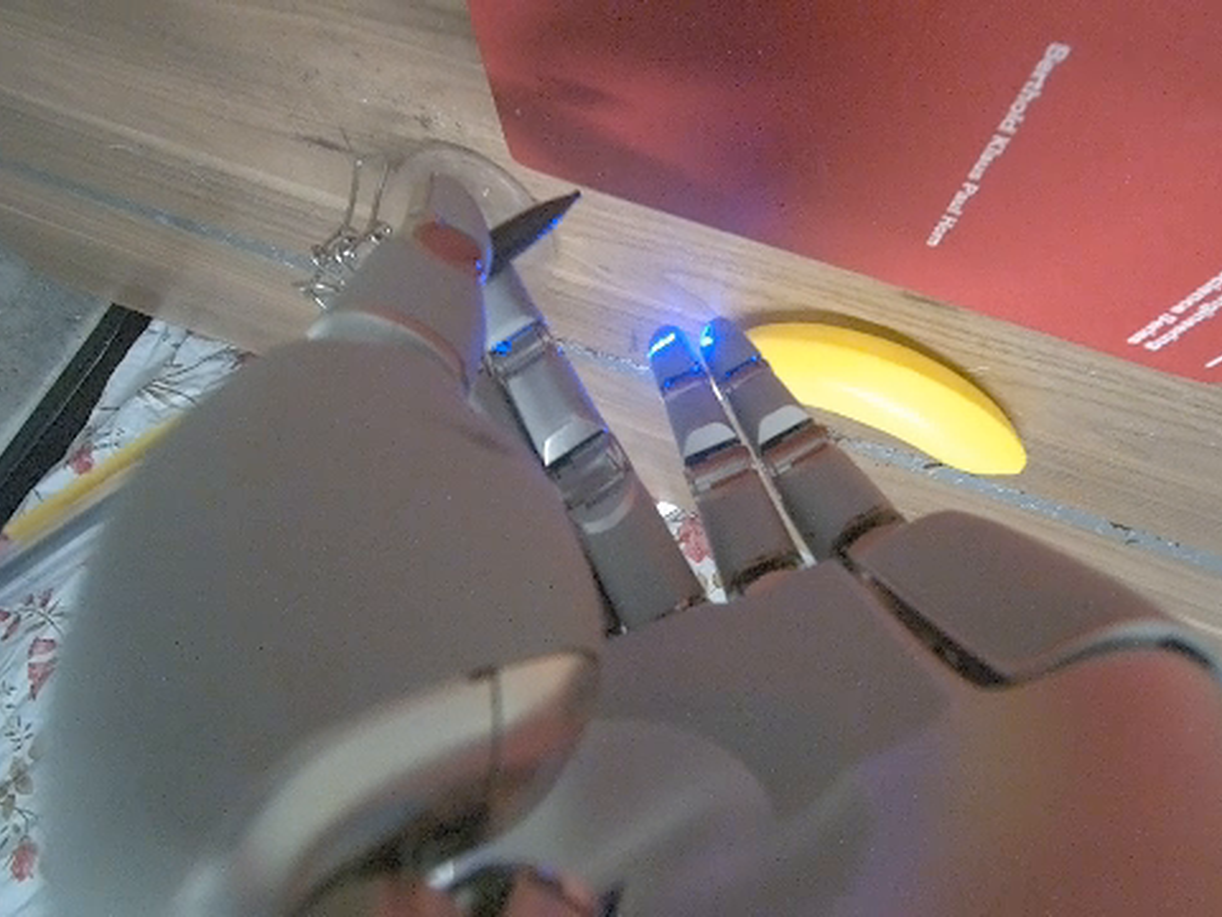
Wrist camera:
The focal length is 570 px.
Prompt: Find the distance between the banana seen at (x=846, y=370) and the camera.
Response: 25.3 centimetres

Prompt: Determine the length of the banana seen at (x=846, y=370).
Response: 14.0 centimetres

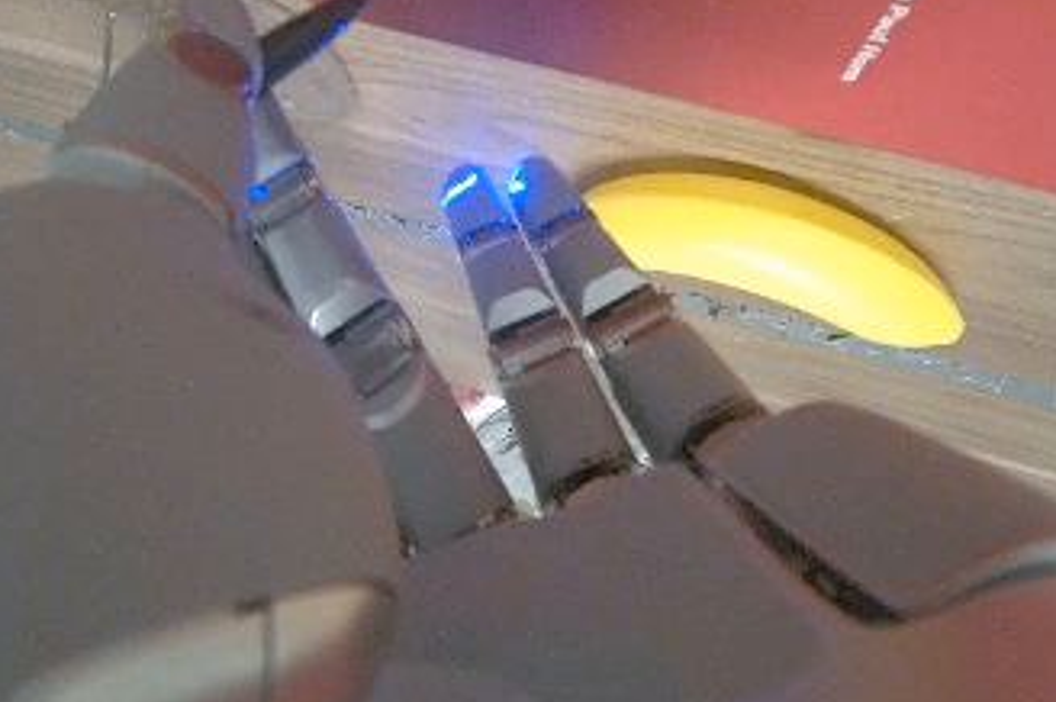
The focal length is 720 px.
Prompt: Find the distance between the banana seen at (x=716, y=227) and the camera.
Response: 25.4 centimetres

